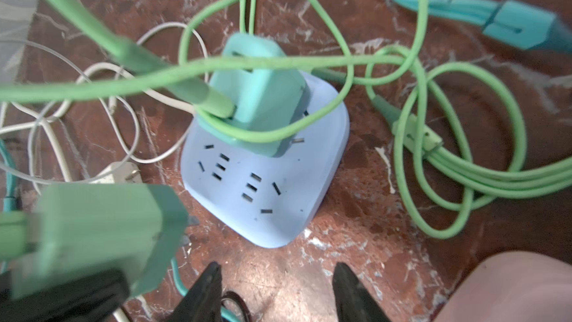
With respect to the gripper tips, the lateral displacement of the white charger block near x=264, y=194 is 0.2 inches to the left.
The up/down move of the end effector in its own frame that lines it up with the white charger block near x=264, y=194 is 0.2 inches up.
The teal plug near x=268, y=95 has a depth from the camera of 3.4 inches.
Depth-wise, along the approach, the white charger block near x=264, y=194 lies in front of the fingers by 1.6 inches.
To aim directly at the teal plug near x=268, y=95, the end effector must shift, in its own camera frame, up.
